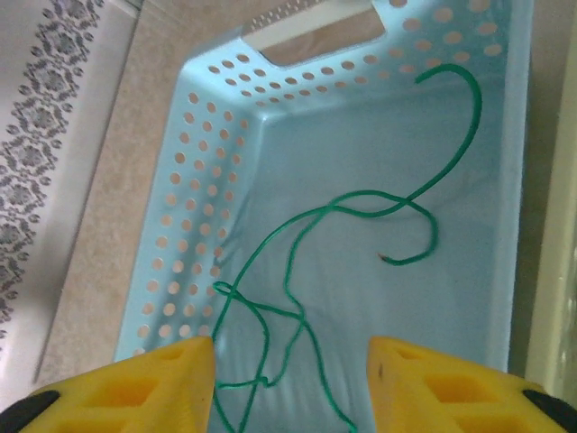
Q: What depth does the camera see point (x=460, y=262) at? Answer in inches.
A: 7.1
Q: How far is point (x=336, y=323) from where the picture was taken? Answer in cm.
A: 21.8
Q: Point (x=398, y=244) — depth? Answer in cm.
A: 20.3
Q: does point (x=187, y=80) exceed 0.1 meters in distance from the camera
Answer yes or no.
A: Yes
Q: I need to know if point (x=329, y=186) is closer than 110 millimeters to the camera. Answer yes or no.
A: No
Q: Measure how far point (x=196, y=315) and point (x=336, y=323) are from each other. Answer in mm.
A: 106
